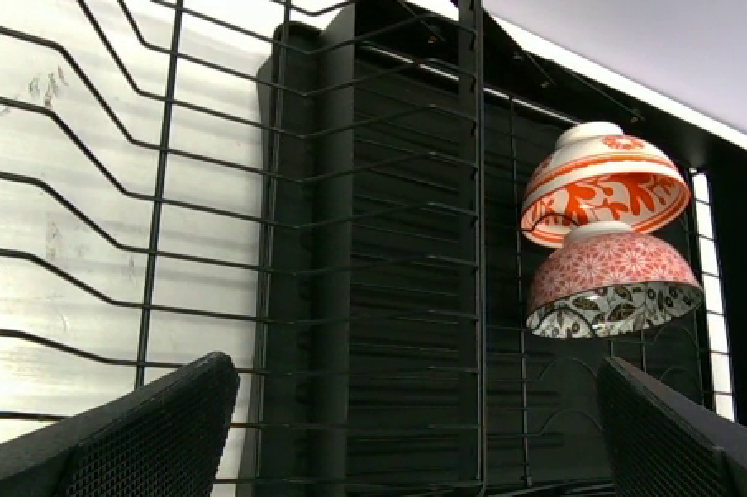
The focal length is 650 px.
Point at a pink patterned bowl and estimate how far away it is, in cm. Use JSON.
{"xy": [615, 279], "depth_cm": 37.9}
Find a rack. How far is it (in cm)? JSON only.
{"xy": [194, 139], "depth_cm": 39.1}
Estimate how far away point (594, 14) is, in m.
0.565
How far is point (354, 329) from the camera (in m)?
0.400
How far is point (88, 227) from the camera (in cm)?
34.9
